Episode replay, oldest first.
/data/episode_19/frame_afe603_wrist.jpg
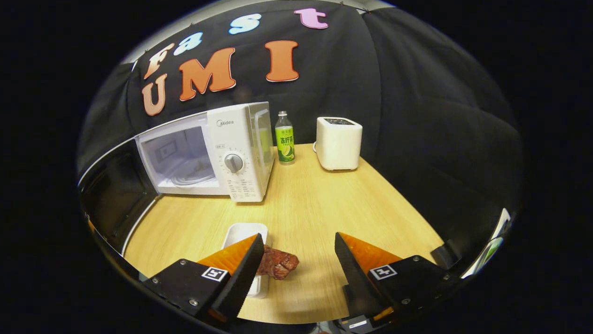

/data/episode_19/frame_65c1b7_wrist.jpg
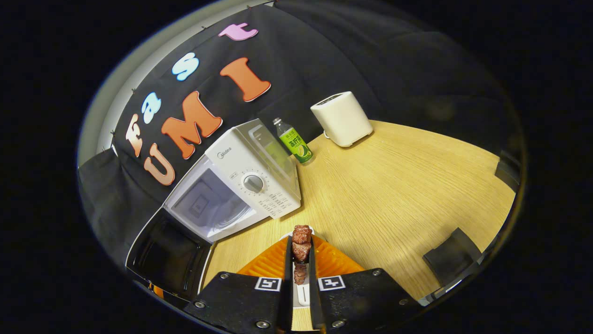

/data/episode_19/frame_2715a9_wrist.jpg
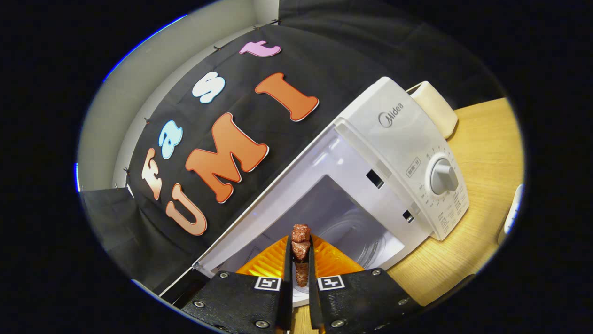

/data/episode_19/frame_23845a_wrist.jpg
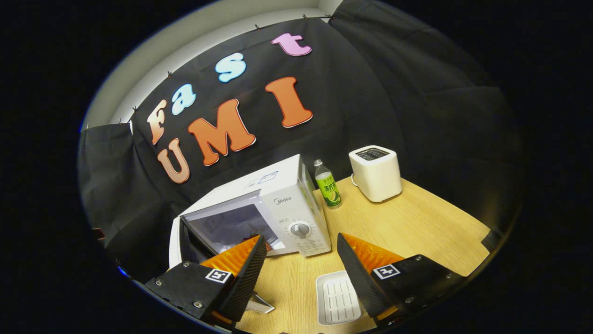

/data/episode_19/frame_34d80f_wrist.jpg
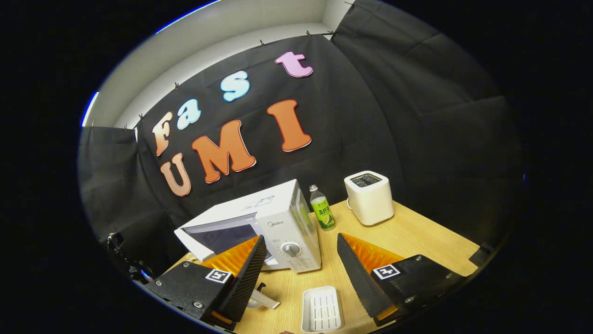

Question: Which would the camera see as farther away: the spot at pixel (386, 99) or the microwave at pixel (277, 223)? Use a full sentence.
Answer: Seen from the camera, of the spot at pixel (386, 99) and the microwave at pixel (277, 223) the further one is the spot at pixel (386, 99).

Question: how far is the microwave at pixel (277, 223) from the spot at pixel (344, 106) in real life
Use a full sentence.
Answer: Measured in 3D, the distance from the spot at pixel (344, 106) to the microwave at pixel (277, 223) is 0.794 m.

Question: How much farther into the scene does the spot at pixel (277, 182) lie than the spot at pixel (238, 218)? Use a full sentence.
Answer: With the spot at pixel (238, 218) set to zero depth, the spot at pixel (277, 182) sits at 0.508 m.

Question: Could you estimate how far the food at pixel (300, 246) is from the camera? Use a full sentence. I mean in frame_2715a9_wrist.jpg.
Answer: The distance between the lens and the food at pixel (300, 246) is 0.109 m.

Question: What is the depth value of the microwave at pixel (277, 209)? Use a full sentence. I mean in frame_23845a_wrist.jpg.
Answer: Measured from the camera, the microwave at pixel (277, 209) is 0.295 m away.

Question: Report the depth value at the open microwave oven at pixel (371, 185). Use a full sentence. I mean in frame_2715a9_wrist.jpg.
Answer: The camera depth at the open microwave oven at pixel (371, 185) is 0.143 m.

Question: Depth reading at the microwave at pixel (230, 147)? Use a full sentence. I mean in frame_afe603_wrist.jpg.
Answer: Relative to the camera, the microwave at pixel (230, 147) sits at a depth of 0.275 m.

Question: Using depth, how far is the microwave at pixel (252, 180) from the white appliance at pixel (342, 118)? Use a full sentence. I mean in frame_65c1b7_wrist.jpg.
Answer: The 3D distance between the microwave at pixel (252, 180) and the white appliance at pixel (342, 118) comes to 0.306 m.

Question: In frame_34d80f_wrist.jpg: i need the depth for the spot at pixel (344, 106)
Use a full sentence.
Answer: The spot at pixel (344, 106) is at a depth of 0.787 m.

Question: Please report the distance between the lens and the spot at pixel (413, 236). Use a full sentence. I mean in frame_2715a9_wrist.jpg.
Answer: The range from the camera to the spot at pixel (413, 236) is 0.145 m.

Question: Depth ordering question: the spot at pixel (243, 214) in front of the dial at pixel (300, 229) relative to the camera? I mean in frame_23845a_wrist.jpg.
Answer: No.

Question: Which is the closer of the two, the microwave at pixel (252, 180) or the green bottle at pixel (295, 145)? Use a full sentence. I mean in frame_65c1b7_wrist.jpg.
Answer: Measured from the camera, the closer of the microwave at pixel (252, 180) and the green bottle at pixel (295, 145) is the microwave.

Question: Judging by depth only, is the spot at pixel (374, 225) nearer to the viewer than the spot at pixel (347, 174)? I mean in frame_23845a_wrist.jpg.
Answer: Yes.

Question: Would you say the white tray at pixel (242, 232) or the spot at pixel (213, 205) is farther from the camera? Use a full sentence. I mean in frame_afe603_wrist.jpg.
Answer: Measured from the camera, the farther of the white tray at pixel (242, 232) and the spot at pixel (213, 205) is the spot at pixel (213, 205).

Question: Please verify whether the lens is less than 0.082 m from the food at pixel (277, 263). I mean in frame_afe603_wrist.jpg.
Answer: No.

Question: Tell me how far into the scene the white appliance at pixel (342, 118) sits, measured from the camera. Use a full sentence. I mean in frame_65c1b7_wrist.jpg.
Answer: The camera is separated from the white appliance at pixel (342, 118) by 0.395 m.

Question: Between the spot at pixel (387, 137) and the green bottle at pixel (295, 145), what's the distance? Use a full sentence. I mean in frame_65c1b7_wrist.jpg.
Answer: The distance separating the spot at pixel (387, 137) and the green bottle at pixel (295, 145) is roughly 0.307 m.

